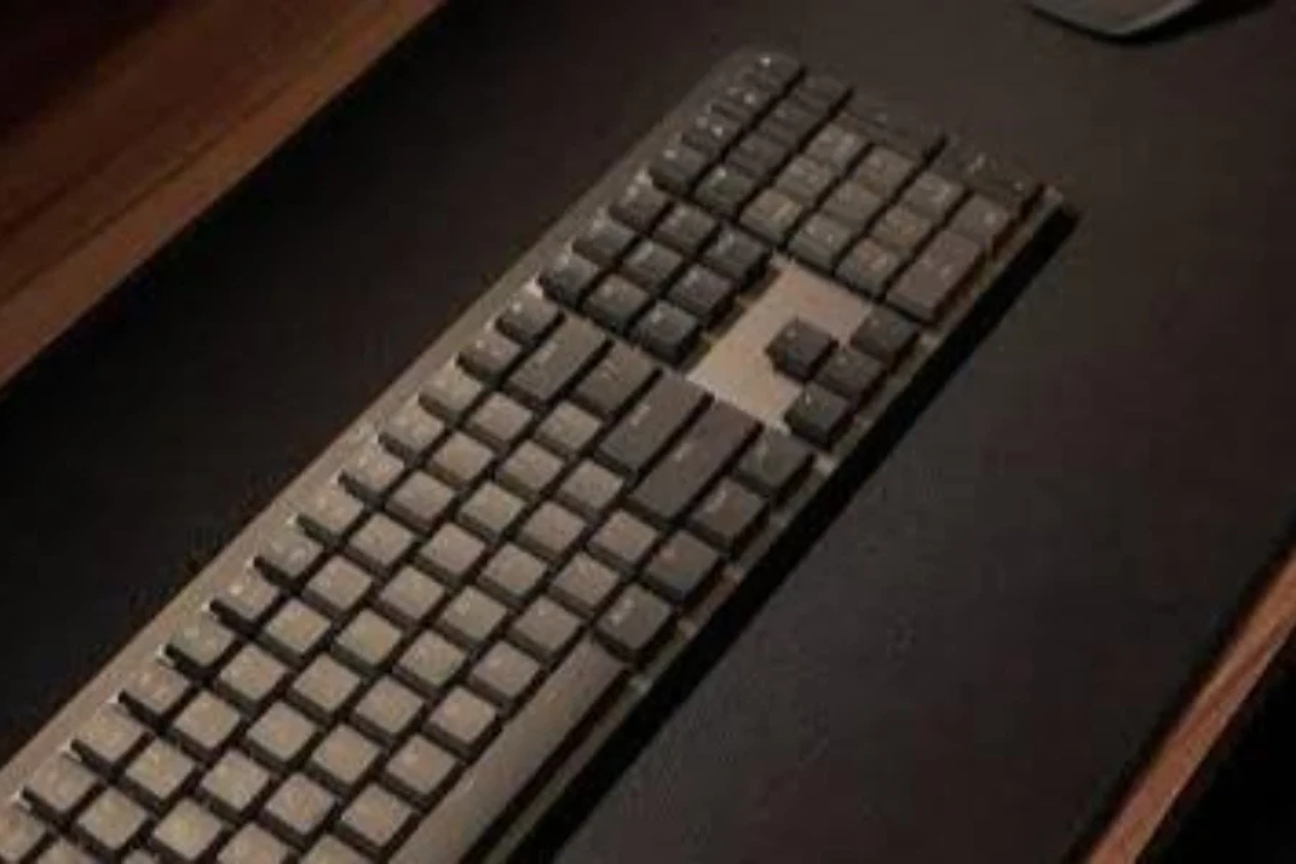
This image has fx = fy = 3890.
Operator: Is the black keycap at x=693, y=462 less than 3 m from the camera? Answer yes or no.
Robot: Yes
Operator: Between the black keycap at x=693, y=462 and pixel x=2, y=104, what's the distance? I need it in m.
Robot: Straight line: 0.29 m.
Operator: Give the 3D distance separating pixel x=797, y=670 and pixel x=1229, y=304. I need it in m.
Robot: Around 0.21 m, point to point.
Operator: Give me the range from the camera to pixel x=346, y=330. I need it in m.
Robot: Looks like 1.34 m.
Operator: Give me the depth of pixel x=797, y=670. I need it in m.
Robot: 1.23 m or so.
